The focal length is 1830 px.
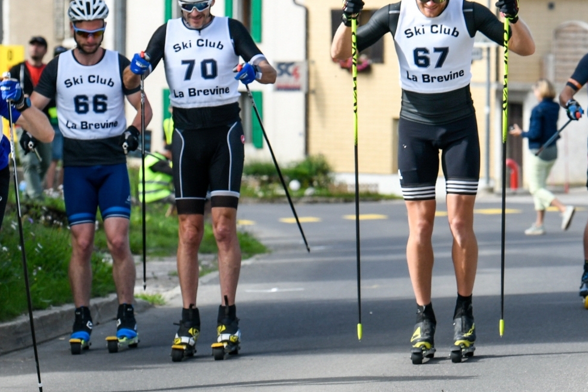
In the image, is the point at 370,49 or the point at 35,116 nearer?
the point at 35,116

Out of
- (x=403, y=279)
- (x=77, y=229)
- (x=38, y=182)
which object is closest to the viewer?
(x=77, y=229)

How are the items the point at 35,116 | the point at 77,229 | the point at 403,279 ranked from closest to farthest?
the point at 35,116 → the point at 77,229 → the point at 403,279

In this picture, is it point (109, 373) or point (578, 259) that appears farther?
point (578, 259)

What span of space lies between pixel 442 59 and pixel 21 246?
2562 mm

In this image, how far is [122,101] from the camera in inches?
451

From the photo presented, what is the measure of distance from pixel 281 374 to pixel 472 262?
125 centimetres

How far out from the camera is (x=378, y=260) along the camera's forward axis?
19511 millimetres

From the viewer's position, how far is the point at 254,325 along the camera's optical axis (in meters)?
12.9

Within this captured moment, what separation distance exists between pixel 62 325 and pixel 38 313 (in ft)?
0.93

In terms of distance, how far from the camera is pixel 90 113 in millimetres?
11383

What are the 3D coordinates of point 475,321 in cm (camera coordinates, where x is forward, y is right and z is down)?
(1203, 118, 82)

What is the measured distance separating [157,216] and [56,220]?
190 inches

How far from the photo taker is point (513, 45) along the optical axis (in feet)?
33.5

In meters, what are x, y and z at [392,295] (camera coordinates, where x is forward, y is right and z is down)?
(14.81, 0.79, 0.80)

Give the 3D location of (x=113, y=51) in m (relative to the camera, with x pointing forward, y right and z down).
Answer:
(11.22, -1.11, -0.88)

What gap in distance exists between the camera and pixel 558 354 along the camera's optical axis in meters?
10.6

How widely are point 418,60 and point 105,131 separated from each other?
7.37 ft

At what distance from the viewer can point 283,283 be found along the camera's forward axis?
54.8 feet

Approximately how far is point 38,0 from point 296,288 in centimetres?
4634

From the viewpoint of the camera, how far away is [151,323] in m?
13.2

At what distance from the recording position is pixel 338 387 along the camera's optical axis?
31.9 ft

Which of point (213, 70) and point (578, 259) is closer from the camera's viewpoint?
point (213, 70)
